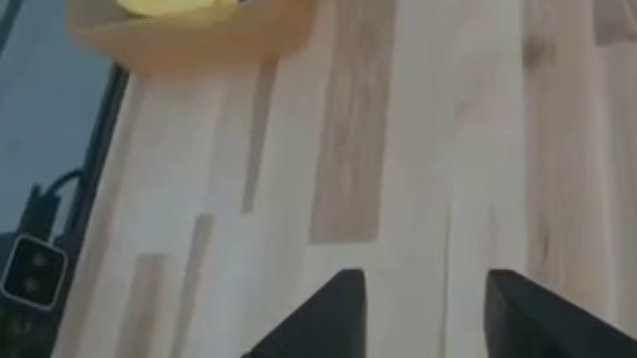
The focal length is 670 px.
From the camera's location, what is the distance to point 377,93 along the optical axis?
0.44 meters

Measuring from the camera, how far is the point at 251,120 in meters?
0.48

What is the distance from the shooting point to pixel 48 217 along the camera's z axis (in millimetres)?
489

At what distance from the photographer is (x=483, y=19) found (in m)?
0.43

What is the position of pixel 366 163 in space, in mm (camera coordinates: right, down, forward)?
(31, -10, 420)

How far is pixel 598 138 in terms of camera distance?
363mm

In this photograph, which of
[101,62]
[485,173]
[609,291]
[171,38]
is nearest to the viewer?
[609,291]

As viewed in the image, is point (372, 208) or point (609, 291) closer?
point (609, 291)

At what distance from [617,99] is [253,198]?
23.3 cm

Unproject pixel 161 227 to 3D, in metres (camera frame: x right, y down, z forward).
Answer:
(-0.108, 0.033, 0.470)

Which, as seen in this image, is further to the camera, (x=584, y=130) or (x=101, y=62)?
(x=101, y=62)

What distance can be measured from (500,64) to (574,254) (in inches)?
5.25

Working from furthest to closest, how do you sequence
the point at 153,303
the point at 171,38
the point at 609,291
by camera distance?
the point at 171,38 → the point at 153,303 → the point at 609,291

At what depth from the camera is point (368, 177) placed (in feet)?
1.36

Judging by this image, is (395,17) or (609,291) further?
(395,17)

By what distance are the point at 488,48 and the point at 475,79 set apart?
2.4 centimetres

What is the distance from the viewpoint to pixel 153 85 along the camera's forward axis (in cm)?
54.2

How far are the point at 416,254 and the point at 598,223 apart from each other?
0.329 ft

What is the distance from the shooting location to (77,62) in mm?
1976

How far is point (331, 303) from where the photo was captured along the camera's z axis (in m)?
0.09

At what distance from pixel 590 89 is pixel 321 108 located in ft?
0.57

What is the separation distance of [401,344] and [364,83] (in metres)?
0.18

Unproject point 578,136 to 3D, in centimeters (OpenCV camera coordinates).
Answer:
(14.7, -2.4, 36.9)
